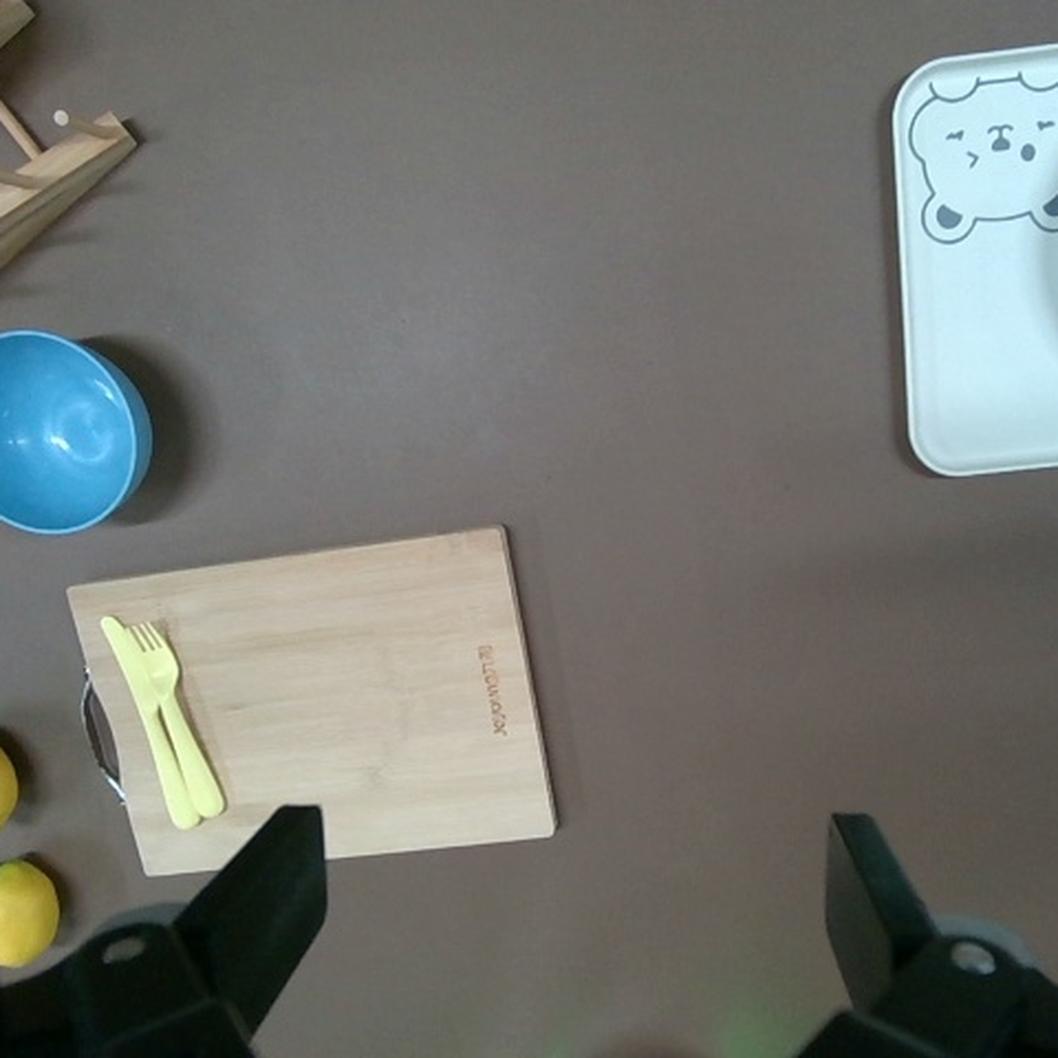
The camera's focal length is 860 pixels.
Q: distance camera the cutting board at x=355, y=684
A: 62.7 cm
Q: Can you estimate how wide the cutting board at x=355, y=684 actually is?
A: 32.4 cm
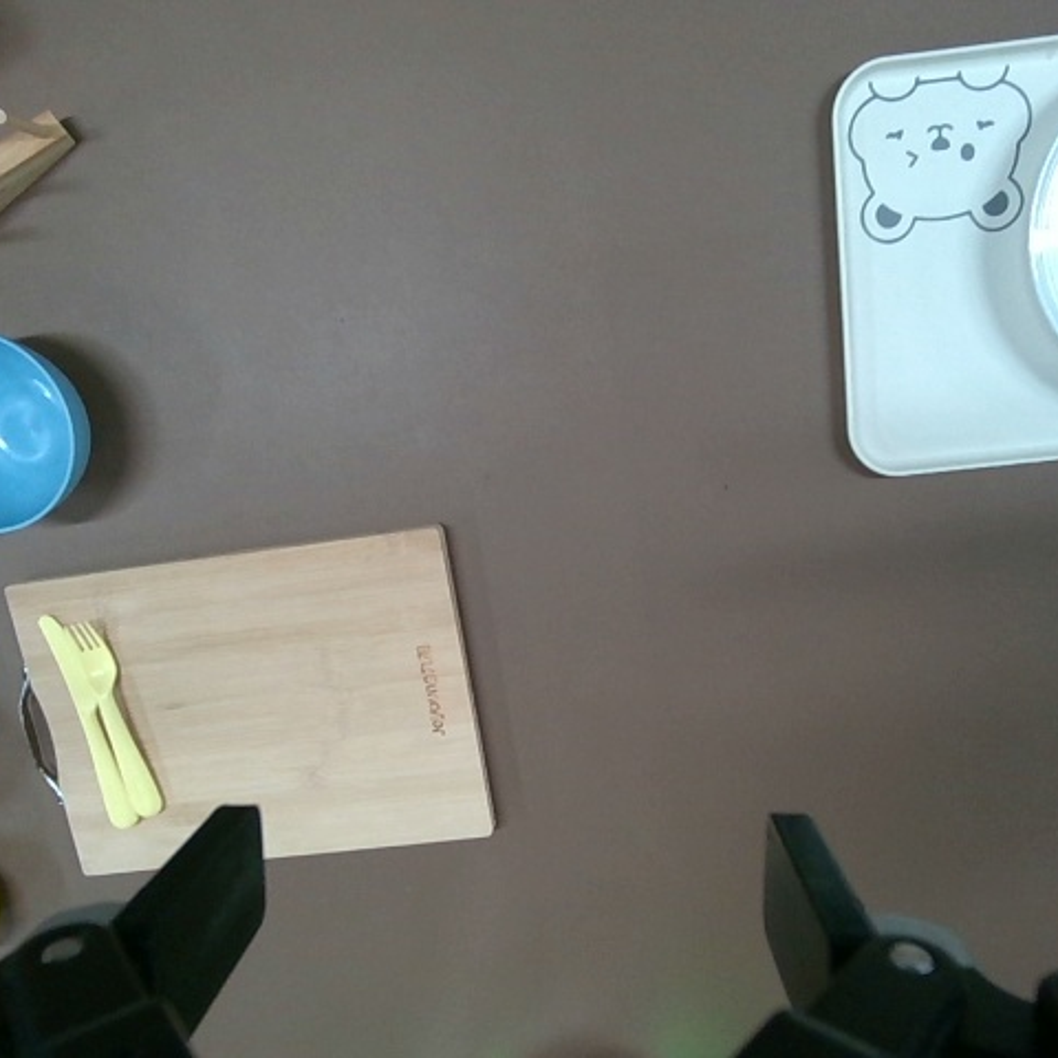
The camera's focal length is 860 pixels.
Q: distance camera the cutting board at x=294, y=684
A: 62.6 cm
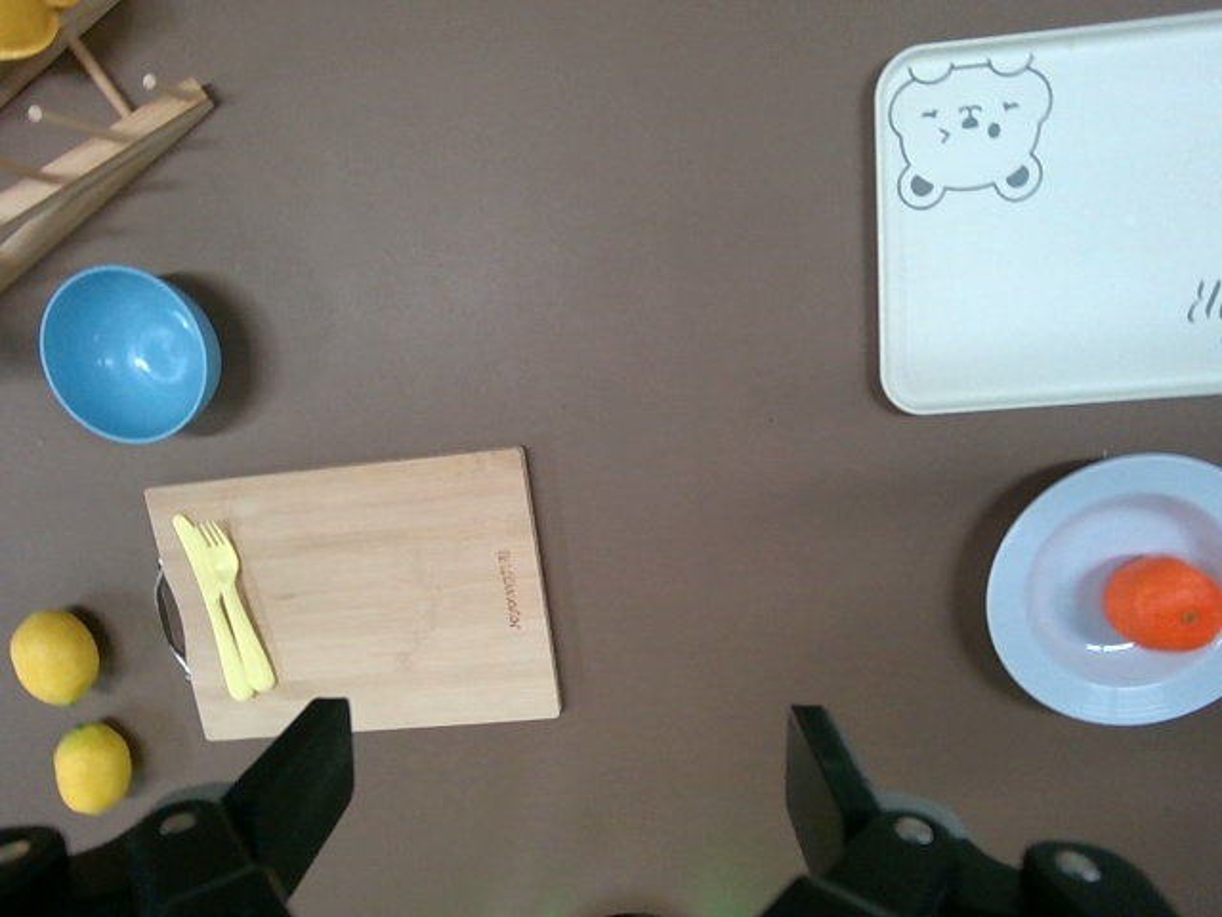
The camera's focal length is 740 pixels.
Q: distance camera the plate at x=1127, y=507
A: 57.7 cm
